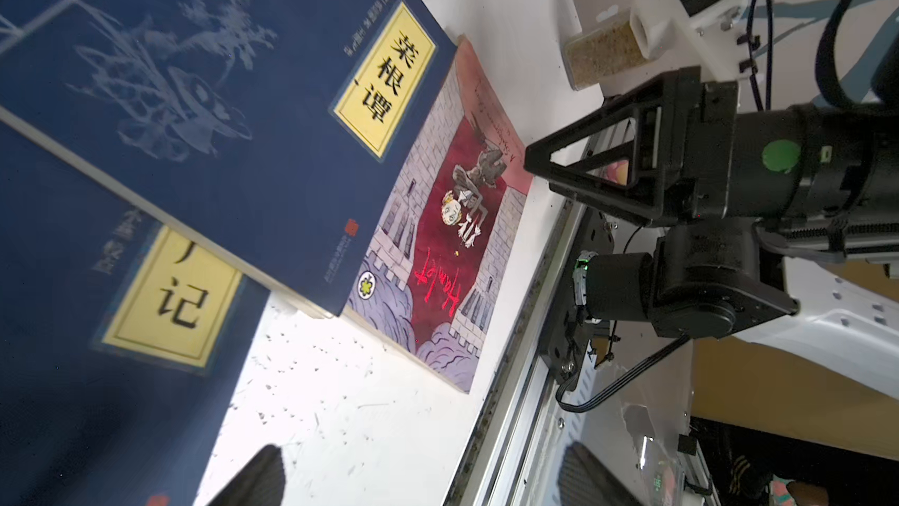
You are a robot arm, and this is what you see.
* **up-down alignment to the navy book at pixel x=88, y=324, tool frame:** 0.023 m up
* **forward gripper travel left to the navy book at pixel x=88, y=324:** 0.025 m
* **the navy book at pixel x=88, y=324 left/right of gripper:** left
